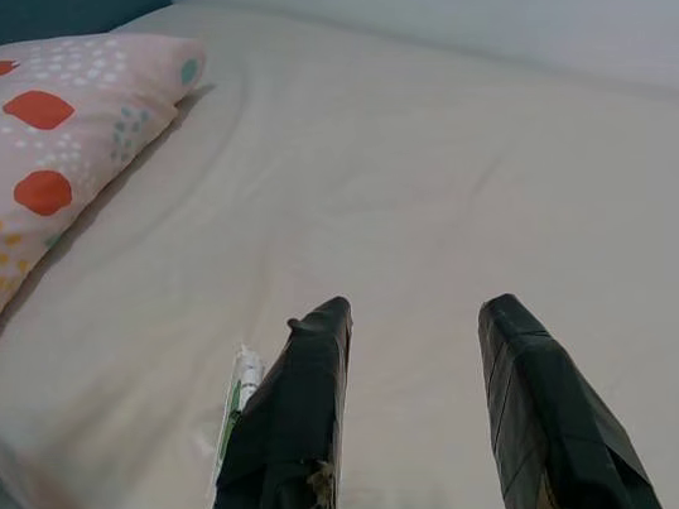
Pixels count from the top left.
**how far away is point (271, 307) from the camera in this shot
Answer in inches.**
20.1 inches

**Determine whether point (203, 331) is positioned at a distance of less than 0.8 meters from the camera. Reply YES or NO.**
YES

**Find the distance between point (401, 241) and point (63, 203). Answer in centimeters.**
37.0 centimeters

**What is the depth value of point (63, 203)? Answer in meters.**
0.573 meters

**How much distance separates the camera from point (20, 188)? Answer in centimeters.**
53.6 centimeters

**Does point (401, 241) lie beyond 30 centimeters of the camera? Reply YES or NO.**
YES

